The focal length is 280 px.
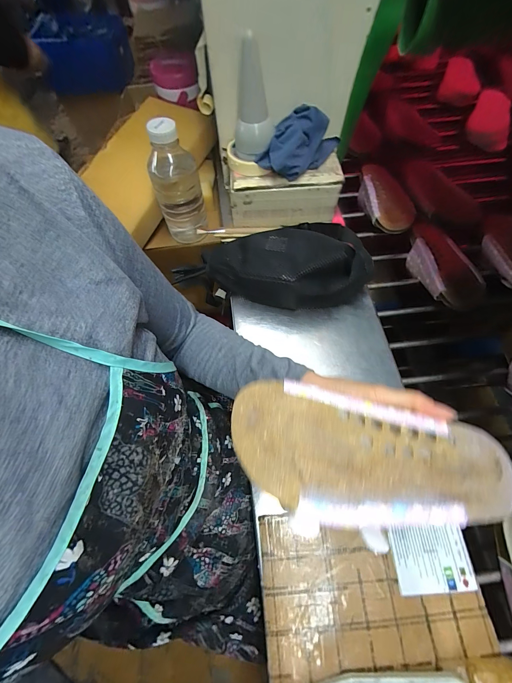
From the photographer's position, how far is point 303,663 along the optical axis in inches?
11.20

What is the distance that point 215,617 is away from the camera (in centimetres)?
35.8

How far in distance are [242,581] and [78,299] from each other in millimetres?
403

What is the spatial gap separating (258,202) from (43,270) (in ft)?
1.34

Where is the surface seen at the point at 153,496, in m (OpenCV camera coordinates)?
(-0.078, 0.118, 0.217)

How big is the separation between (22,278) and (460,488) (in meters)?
0.31

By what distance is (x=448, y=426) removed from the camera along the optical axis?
0.22 metres

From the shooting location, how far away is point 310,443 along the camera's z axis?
202mm

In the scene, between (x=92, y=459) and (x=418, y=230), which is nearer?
(x=92, y=459)

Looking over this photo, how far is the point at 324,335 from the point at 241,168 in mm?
313

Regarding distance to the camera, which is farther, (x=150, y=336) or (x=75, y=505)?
(x=150, y=336)

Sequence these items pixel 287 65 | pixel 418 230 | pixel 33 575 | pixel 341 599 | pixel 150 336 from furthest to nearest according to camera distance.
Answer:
pixel 418 230 → pixel 287 65 → pixel 341 599 → pixel 150 336 → pixel 33 575

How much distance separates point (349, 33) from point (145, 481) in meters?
0.55

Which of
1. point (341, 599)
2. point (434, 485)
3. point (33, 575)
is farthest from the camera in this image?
point (341, 599)

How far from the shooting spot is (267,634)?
296mm

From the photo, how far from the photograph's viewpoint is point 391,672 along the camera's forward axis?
274mm

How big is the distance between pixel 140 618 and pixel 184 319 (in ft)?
1.13

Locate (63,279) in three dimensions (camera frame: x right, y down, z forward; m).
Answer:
(-0.116, -0.037, 0.171)

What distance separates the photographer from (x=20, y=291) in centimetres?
15.6

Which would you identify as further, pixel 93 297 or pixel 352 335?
pixel 352 335

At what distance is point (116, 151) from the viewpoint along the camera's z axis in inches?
27.54

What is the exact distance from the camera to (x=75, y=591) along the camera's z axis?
6.73 inches

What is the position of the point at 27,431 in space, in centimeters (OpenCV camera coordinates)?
(-11.8, 4.7, 14.6)
